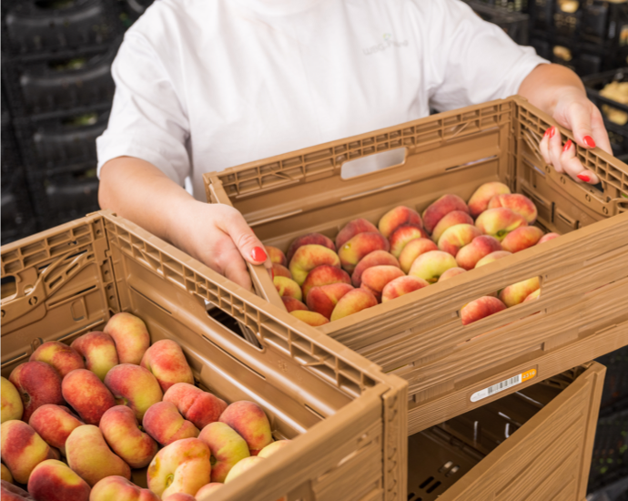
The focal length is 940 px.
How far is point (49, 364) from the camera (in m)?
1.179
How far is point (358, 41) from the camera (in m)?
1.663
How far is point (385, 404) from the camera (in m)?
0.918
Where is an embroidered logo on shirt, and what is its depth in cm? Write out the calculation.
Position in the image: (385, 45)
Edge pixels: (362, 51), (407, 39)
Apparent size = √((407 - 362)² + (51 - 39)²) = 47 px
True size ≈ 8.2 cm
Distance = focal length · true size / apparent size = 940 · 8.2 / 47 = 164.0 cm
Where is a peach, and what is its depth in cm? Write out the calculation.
Position in the image: (36, 385)
Edge pixels: (26, 362), (44, 403)
Apparent size = √((44 - 26)² + (403 - 362)²) = 45 px
True size ≈ 5.6 cm
Distance = focal length · true size / apparent size = 940 · 5.6 / 45 = 117.0 cm
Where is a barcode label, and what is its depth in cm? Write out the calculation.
Position in the image: (502, 385)
Edge pixels: (471, 399), (535, 372)
Apparent size = √((535 - 471)² + (399 - 372)²) = 69 px
True size ≈ 8.9 cm
Distance = focal length · true size / apparent size = 940 · 8.9 / 69 = 121.2 cm
